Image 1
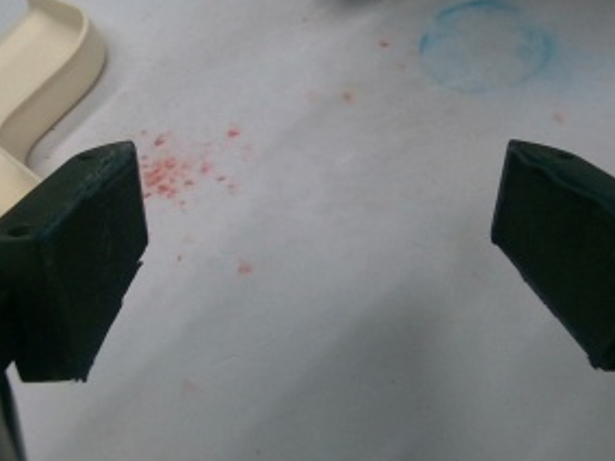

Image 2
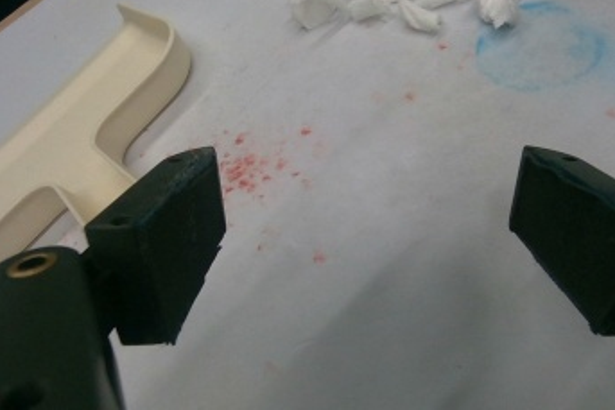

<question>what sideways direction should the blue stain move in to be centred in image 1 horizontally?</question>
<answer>left</answer>
